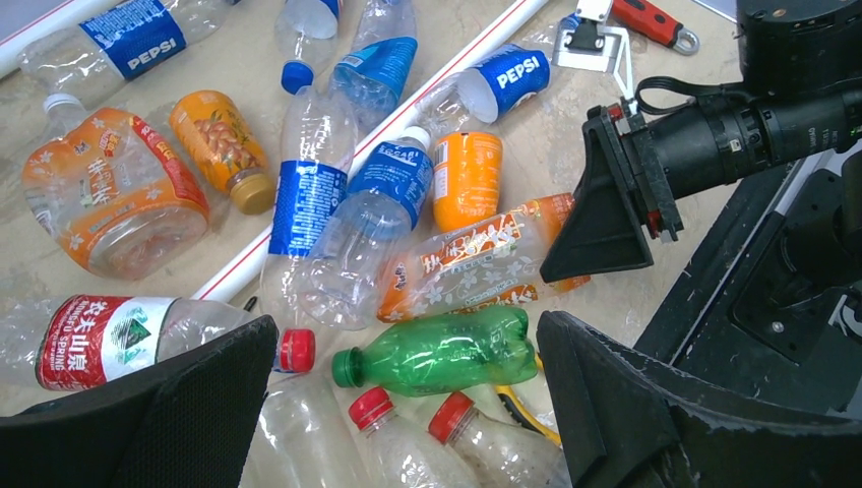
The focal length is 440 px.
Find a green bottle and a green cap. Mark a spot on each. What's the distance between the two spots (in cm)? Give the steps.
Green bottle: at (444, 353), depth ≈ 33.3 cm
Green cap: at (346, 360), depth ≈ 35.4 cm
Difference across the image ≈ 8.0 cm
Depth difference = 35.4 - 33.3 = 2.1 cm
Distance = √(difference across the image² + depth difference²) = √(8.0² + 2.1²) = 8.3 cm
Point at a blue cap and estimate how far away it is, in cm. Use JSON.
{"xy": [297, 75], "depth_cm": 43.8}
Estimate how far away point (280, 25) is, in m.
0.490
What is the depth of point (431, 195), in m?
0.423
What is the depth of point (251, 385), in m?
0.123
